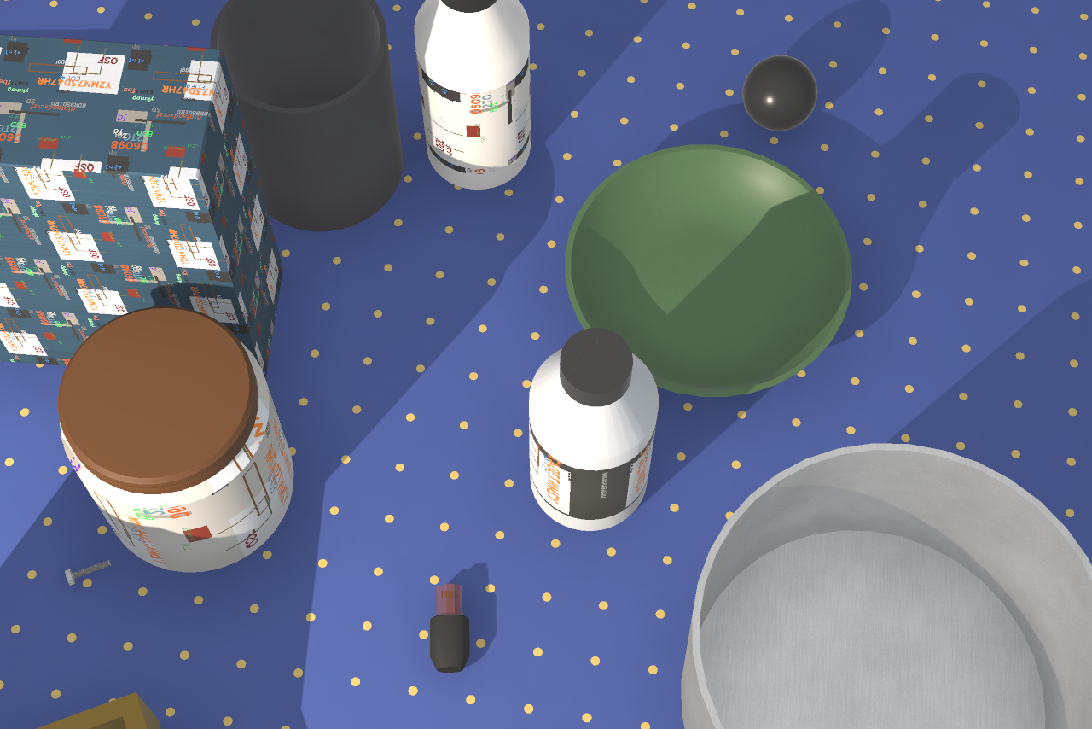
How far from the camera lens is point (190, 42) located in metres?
0.935

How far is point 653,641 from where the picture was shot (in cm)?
79.4

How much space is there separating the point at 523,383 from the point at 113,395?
20.9 centimetres

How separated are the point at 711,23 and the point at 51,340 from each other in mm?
384

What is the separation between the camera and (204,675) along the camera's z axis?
30.96 inches

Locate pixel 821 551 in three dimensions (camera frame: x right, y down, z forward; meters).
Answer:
(0.127, 0.086, 0.808)

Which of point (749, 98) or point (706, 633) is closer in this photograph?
point (706, 633)

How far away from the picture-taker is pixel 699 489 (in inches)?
32.51

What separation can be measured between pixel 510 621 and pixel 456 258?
0.628 feet

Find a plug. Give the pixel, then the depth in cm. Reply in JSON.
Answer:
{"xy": [449, 631], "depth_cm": 78.1}

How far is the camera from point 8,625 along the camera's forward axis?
79.6cm

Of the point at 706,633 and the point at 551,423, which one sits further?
the point at 706,633

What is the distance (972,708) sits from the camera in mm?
777

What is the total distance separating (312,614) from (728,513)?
199mm

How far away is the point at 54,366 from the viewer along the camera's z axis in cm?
85.2

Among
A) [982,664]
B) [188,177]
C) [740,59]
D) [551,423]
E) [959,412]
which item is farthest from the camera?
[740,59]

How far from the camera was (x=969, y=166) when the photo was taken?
0.903 metres

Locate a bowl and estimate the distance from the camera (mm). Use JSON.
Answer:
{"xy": [711, 268], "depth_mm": 872}

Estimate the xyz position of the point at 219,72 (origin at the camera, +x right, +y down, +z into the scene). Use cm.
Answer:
(-13.2, -11.8, 70.6)
